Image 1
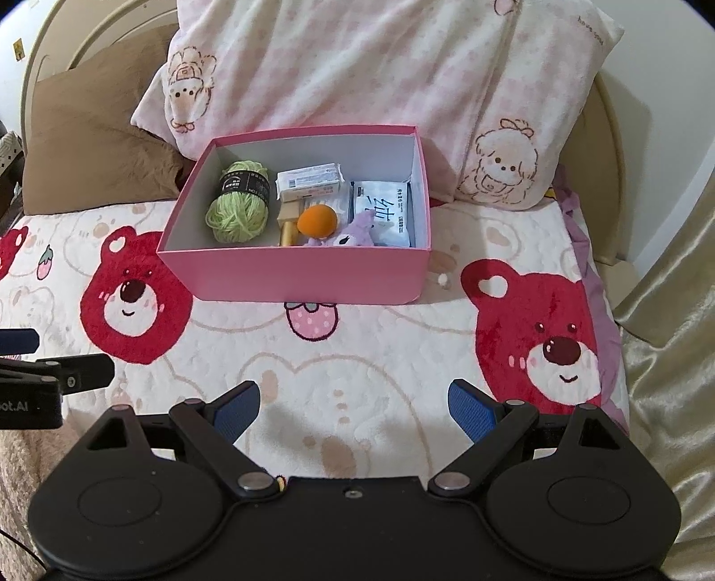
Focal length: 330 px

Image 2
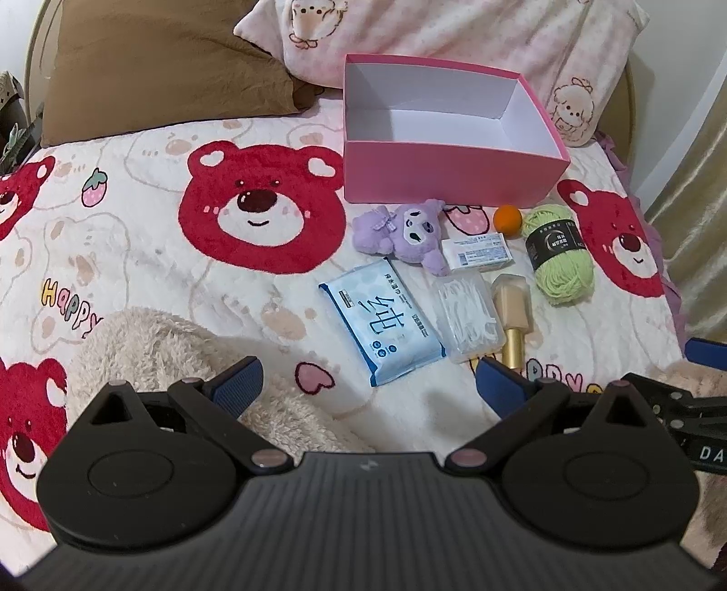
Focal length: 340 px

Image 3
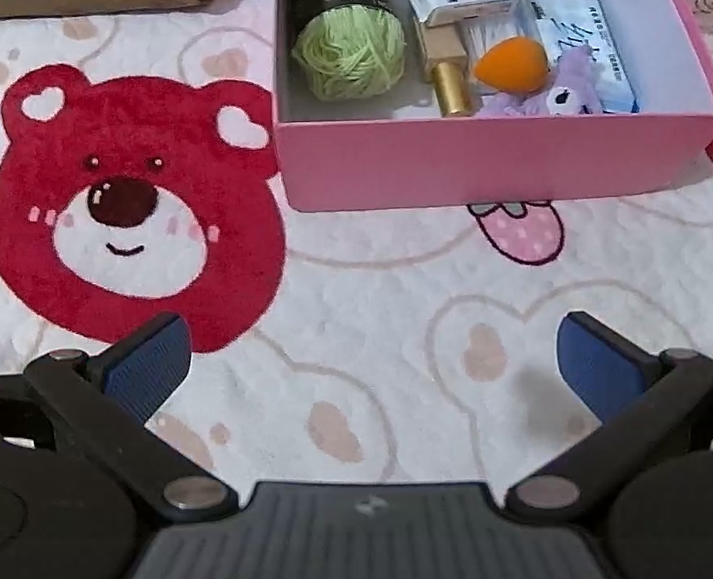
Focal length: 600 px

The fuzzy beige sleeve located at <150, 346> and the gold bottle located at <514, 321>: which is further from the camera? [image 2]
gold bottle
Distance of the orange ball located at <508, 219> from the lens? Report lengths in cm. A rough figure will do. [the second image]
40
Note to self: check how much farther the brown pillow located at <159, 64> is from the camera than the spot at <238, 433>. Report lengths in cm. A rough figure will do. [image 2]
34
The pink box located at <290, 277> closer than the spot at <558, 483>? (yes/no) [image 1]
No.
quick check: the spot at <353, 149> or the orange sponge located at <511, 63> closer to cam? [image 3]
spot at <353, 149>
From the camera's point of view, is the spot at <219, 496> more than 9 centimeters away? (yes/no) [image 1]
No.
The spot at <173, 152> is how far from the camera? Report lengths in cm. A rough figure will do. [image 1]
44
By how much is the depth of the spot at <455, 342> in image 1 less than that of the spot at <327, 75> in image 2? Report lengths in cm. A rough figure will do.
11
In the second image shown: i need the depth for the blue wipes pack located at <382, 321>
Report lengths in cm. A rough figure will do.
34
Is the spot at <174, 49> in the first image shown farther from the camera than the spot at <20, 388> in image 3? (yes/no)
Yes.
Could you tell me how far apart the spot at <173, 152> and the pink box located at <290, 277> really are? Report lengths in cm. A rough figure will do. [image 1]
33
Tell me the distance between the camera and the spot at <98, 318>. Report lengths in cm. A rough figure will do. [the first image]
39
